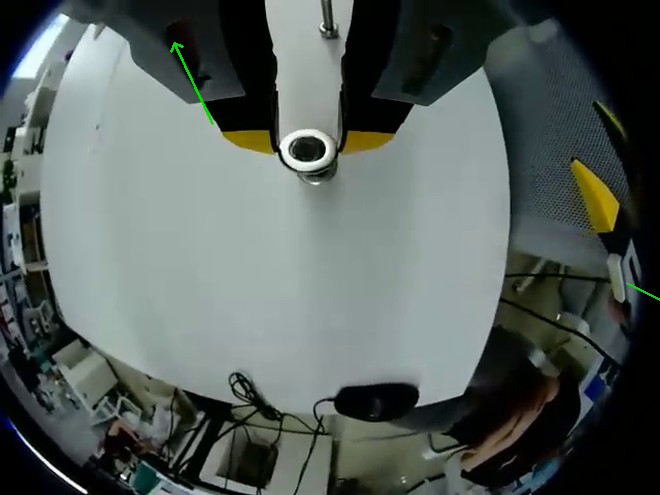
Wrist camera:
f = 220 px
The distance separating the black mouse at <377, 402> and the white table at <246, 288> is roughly 21 centimeters.
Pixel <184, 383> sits 28 centimeters from the camera.
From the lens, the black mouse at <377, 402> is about 22 centimeters away.
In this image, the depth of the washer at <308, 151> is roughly 12 centimeters.
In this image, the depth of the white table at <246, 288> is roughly 22 centimeters.
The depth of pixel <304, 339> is 23 centimeters.
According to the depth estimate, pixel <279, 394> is 26 centimeters from the camera.
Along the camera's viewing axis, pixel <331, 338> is 22 centimeters out.
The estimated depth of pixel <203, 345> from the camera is 25 centimeters.
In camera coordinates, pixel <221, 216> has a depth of 21 centimeters.
